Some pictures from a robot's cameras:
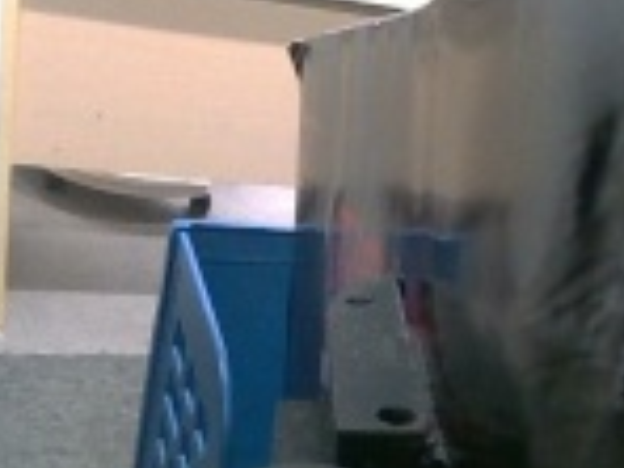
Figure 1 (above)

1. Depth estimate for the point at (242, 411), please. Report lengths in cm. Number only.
31.7
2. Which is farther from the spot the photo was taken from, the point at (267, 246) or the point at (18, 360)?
point at (18, 360)
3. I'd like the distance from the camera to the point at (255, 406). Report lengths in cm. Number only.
31.8
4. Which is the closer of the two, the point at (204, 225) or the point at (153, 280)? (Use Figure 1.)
point at (204, 225)
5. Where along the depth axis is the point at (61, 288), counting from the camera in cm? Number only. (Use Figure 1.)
180.4
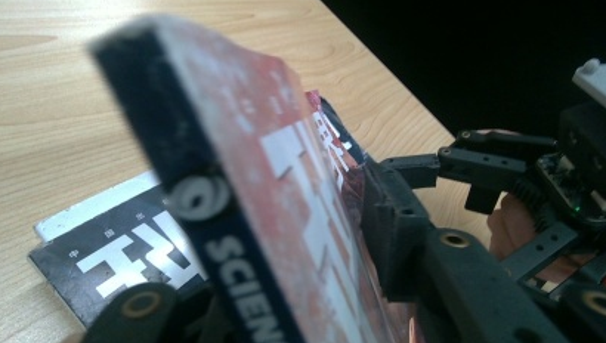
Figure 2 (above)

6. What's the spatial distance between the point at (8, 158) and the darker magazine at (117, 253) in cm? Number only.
7.9
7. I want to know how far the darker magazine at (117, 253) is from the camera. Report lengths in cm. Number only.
12.5
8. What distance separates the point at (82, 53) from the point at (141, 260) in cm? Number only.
15.0
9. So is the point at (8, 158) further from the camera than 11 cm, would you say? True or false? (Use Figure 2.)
true
